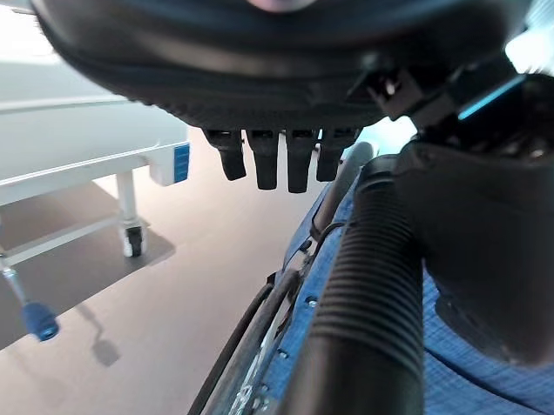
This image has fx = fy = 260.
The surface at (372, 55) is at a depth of 5 centimeters.
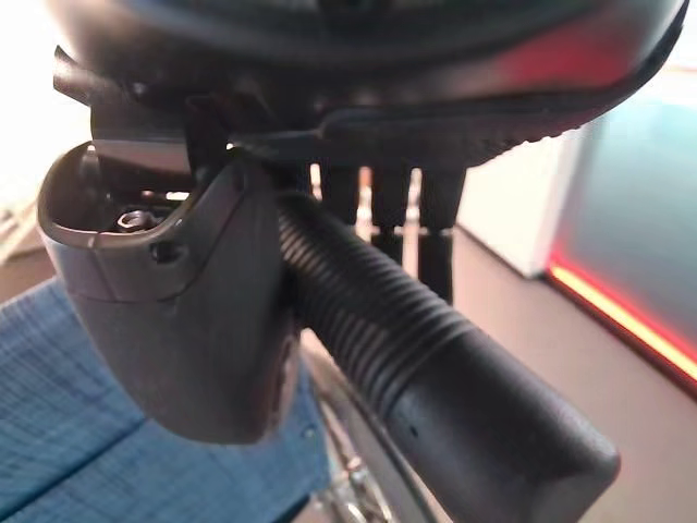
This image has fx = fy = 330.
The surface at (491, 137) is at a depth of 6 centimeters.
